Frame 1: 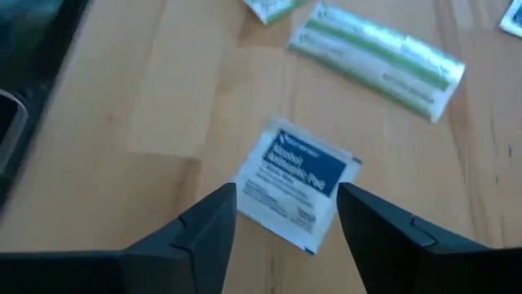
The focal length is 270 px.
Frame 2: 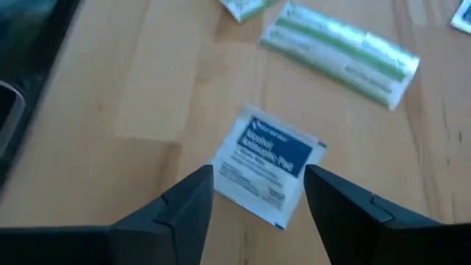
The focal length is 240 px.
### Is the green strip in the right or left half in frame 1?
Right.

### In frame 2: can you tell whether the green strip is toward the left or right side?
Right.

